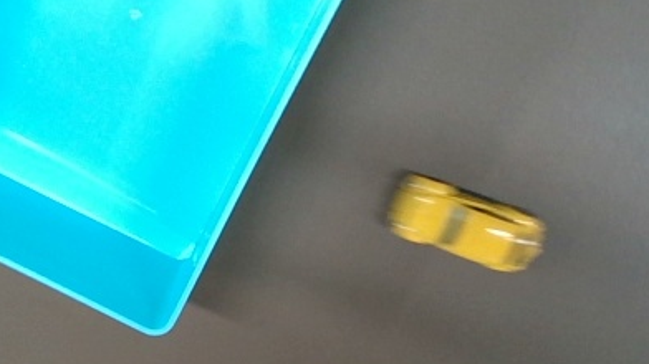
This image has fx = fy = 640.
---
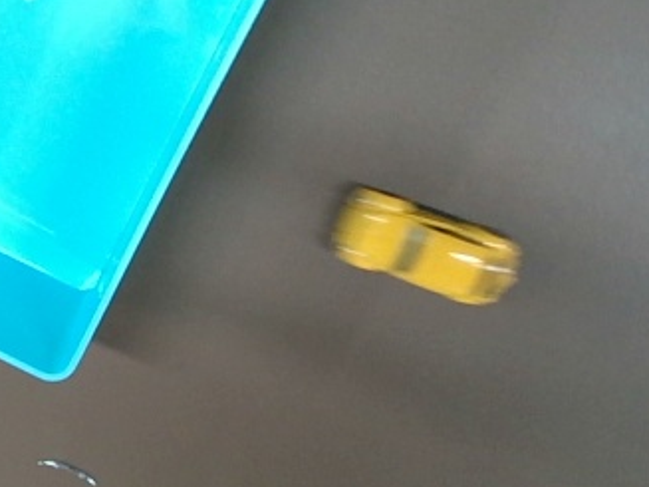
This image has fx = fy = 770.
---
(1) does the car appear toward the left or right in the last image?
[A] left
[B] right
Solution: [B] right
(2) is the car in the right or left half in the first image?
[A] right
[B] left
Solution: [A] right
